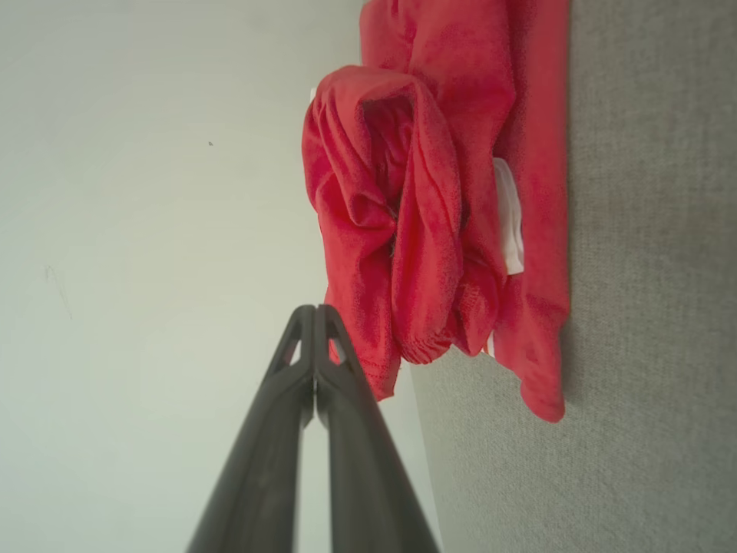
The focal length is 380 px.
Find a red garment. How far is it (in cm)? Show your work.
Position in the image: (450, 100)
Edges: (316, 211), (566, 210)
Apparent span = sqrt((566 - 316)^2 + (211 - 210)^2) = 250 px
True span: about 12.6 cm
Depth = focal length * true span / apparent span = 380 * 12.6 / 250 = 19.2 cm
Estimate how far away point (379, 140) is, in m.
0.199
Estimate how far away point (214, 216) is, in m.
0.563
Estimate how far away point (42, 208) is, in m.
0.539
